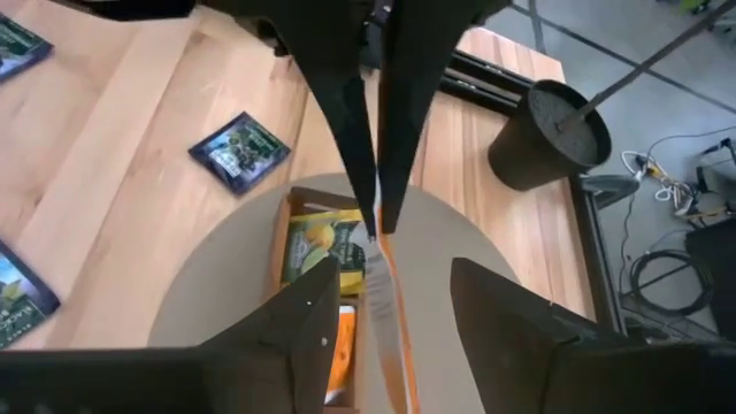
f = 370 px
farther object (the spot at pixel (97, 214) | the spot at pixel (556, 146)): the spot at pixel (556, 146)
the spot at pixel (91, 296) depth from viewpoint: 27.5 cm
sensor-to-spot at pixel (322, 253) distance: 30.2 cm
measured distance the spot at pixel (556, 146) to the spot at pixel (322, 253): 27.4 cm
the spot at pixel (722, 139) camera distance: 263.3 cm
camera depth of the spot at pixel (549, 133): 42.0 cm
the spot at pixel (139, 250)–the spot at pixel (549, 133) distance: 42.5 cm
the spot at pixel (139, 250) depth from viewpoint: 30.0 cm
